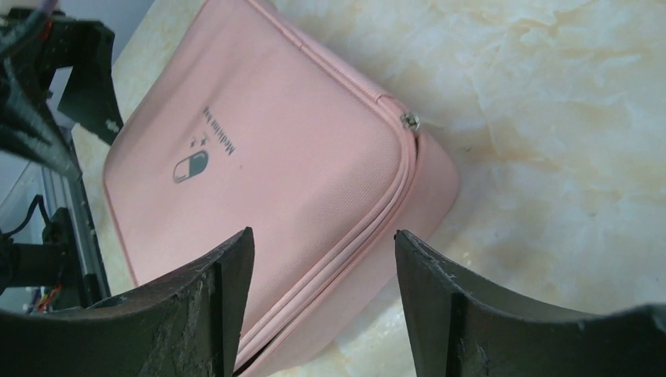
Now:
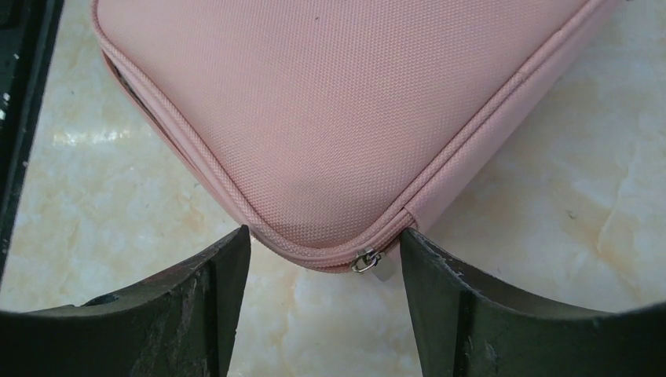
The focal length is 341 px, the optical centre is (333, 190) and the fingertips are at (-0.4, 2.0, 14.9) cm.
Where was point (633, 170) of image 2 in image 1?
[479, 89]
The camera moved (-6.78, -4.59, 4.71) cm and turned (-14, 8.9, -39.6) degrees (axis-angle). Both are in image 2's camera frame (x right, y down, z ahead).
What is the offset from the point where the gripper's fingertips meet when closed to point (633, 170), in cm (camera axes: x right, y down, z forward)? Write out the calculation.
Match in image 1: (479, 89)
Lens distortion: small
Corrected for the turn = (479, 89) rotated by (14, -8.9, 39.6) degrees = (488, 111)
Shift in x = 488 − 633 = -145 px
Pixels from centre = 488 − 333 = 155 px
Depth = (focal length × move right − pixels from centre × move ahead) ÷ shift = (341 × (-6.78) − 155 × 4.71) ÷ (-145) = (-2311.98 − 730.05) ÷ (-145) = -3042.03 ÷ (-145) = 21.0 cm
Right of the camera ≈ 18.8 cm
Down from the camera ≈ -1.3 cm
From the fingertips = (right, down, depth) − fingertips = (18.8, -1.3, 21.0) − (-0.4, 2.0, 14.9) = (19.2, -3.3, 6.1) cm
If I closed now, would that point be between the fingertips? no
